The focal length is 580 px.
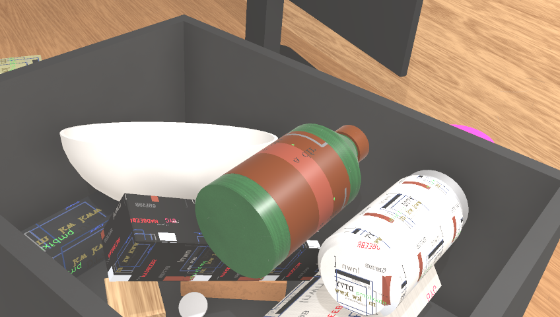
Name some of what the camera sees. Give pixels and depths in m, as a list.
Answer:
- coin (193, 305): 0.489 m
- bowl (158, 164): 0.416 m
- bottle (280, 197): 0.349 m
- jar (392, 243): 0.364 m

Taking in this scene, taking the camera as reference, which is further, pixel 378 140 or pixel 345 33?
pixel 345 33

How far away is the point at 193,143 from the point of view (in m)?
0.586

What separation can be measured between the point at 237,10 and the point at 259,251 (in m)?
0.800

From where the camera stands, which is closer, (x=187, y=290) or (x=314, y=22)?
(x=187, y=290)

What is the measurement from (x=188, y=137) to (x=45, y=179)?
0.140 meters

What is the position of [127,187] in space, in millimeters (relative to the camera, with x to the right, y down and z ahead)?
(-113, 21, 433)

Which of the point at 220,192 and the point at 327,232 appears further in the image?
the point at 327,232

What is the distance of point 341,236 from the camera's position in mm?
370

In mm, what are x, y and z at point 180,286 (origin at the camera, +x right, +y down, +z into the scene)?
(-85, 109, 497)

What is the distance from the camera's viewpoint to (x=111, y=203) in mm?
527

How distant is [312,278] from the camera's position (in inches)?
19.17

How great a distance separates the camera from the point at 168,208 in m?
0.389

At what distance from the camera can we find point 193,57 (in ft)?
1.946

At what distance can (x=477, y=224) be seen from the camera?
45.8 cm

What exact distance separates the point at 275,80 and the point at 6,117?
0.229 metres

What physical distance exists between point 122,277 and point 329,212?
5.60 inches

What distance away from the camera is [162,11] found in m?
1.046
